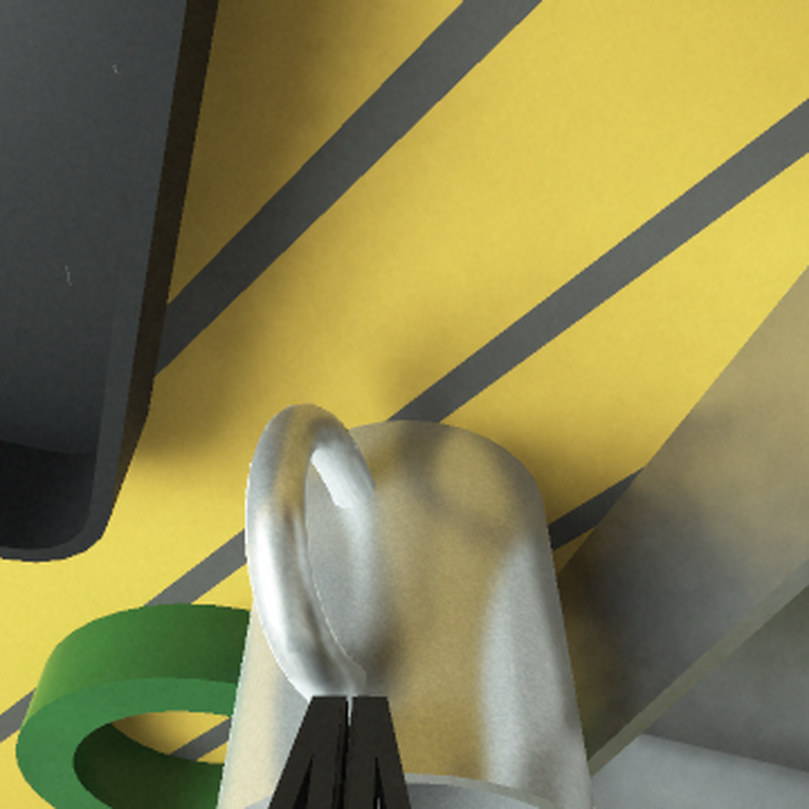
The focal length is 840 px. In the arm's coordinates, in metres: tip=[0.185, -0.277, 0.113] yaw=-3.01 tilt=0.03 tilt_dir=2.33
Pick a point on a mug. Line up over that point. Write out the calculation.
Mug: at (407, 612)
Going straight down, the gripper lands at: (369, 395)
Offset right in the picture ≈ 0.009 m
Offset up in the picture ≈ -0.007 m
Picture right, in the arm's axes = (cos(yaw), sin(yaw)) = (cos(-3.01), sin(-3.01)) = (-0.991, -0.131)
Picture up, in the arm's axes = (-sin(yaw), cos(yaw)) = (0.131, -0.991)
Move = offset right * picture right + offset up * picture up = 0.009 * (-0.991, -0.131) + (-0.007) * (0.131, -0.991) = (-0.010, 0.006) m
New position = tip + move = (0.185, -0.277) + (-0.010, 0.006) = (0.175, -0.271) m
Length of the move = sqrt((-0.010)^2 + 0.006^2) = 0.012 m
Already lined up (within 0.02 m)? 0.012 < 0.02, so yes
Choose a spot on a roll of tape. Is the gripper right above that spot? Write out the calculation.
Roll of tape: at (129, 682)
Going straight down, the gripper lands at: (369, 395)
Offset right in the picture ≈ -0.065 m
Offset up in the picture ≈ -0.080 m
Picture right, in the arm's axes = (cos(yaw), sin(yaw)) = (cos(-3.01), sin(-3.01)) = (-0.991, -0.131)
Picture up, in the arm's axes = (-sin(yaw), cos(yaw)) = (0.131, -0.991)
Move = offset right * picture right + offset up * picture up = -0.065 * (-0.991, -0.131) + (-0.080) * (0.131, -0.991) = (0.054, 0.088) m
New position = tip + move = (0.185, -0.277) + (0.054, 0.088) = (0.239, -0.189) m
Length of the move = sqrt(0.054^2 + 0.088^2) = 0.103 m
Lined up (within 0.02 m)? 0.103 >= 0.02, so no
